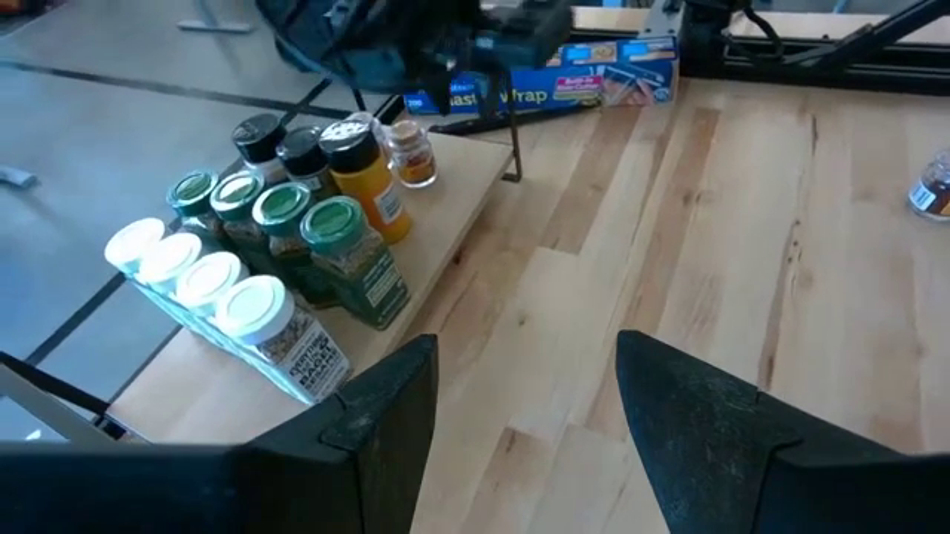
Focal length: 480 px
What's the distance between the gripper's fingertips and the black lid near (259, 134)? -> ~38.1 centimetres.
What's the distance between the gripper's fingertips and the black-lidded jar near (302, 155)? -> ~33.7 centimetres.
